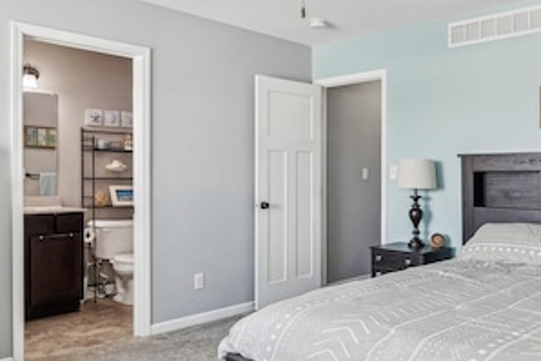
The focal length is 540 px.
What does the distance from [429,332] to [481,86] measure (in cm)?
274

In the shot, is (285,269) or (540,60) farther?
(285,269)

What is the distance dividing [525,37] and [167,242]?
312 cm

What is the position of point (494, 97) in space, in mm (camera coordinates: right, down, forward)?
(1718, -640, 3937)

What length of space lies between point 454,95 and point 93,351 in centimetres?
328

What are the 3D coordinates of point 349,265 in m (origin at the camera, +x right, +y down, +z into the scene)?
(0.90, 0.95, 5.96)

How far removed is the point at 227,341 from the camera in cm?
243

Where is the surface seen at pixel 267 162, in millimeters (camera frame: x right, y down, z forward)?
(2, -162, 4882)

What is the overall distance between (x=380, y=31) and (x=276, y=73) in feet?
3.36

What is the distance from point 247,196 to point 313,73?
1.45 m

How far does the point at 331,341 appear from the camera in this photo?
200 centimetres

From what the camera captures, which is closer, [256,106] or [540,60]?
[540,60]

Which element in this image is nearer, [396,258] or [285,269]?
[396,258]

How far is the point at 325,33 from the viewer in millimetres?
4887

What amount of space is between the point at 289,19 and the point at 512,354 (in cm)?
347

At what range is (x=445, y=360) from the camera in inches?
65.8

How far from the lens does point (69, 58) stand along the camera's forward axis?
18.8 ft

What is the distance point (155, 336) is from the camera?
4.26 metres

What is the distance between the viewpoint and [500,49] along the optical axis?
12.8 ft

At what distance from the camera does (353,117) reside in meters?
5.97

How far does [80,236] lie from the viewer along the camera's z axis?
16.7 feet
